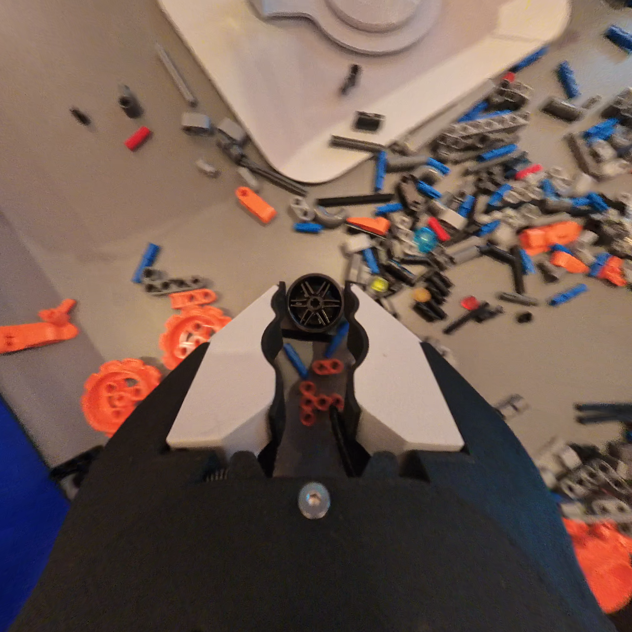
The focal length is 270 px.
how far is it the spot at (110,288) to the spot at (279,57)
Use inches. My estimate is 6.6in.
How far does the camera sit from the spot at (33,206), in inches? It's 5.9in away.
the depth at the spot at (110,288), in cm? The camera is 14.9cm from the spot at (110,288).
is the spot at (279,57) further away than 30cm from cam No
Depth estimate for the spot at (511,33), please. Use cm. About 17.0cm.
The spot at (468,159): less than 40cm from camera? Yes
